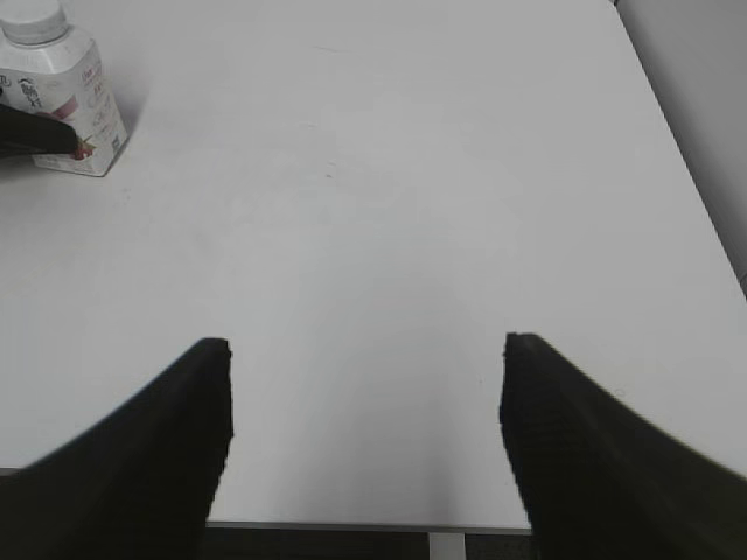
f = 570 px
Q1. If the image is split into two equal columns numbered 0 and 1 from the right, which holds the white cap near (29, 22), column 0 or column 1?
A1. column 1

Q2. Which vertical rule-of-thirds line is the bottle near (53, 78) farther from: left or right?
A2. right

Q3. Which vertical edge of the frame is the closest one to the white cap near (29, 22), left or right?
A3. left

Q4. Suppose the bottle near (53, 78) gets flicked horizontally so it leaves the picture as soon as possible. Does it go right or left?
A4. left

